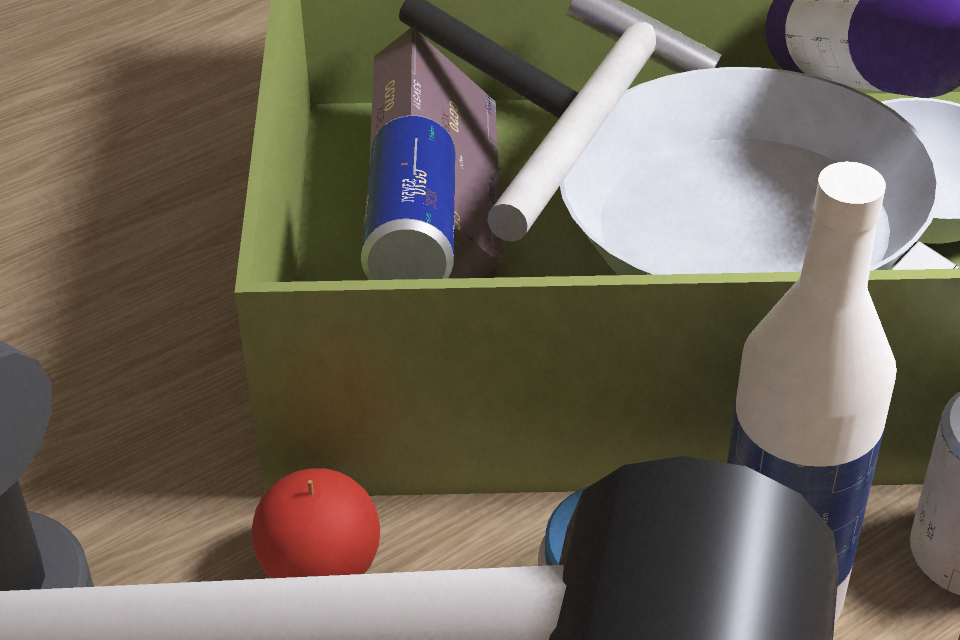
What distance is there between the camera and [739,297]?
925 mm

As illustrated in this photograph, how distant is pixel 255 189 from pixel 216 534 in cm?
20.7

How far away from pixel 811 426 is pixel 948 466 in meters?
0.13

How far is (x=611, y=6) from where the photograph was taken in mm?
1197

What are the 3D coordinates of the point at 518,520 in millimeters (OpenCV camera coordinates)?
(23, 120, 1019)

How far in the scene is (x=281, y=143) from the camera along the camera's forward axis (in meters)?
1.10

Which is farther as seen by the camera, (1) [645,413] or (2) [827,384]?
(1) [645,413]

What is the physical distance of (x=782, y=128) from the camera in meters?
1.17

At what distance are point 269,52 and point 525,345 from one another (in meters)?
0.27

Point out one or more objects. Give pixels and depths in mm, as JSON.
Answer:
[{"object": "can", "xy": [410, 202], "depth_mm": 976}, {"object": "hammer", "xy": [593, 104], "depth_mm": 1092}]

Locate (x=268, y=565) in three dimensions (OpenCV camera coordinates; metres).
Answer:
(-0.118, 0.136, 0.948)

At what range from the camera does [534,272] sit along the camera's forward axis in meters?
1.17

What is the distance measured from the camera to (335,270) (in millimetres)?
1176

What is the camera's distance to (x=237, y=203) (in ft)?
4.05

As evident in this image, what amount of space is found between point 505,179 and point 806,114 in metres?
0.22

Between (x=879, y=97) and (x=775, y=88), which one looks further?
(x=879, y=97)

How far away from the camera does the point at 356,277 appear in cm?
117.0

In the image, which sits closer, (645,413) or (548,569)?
(548,569)
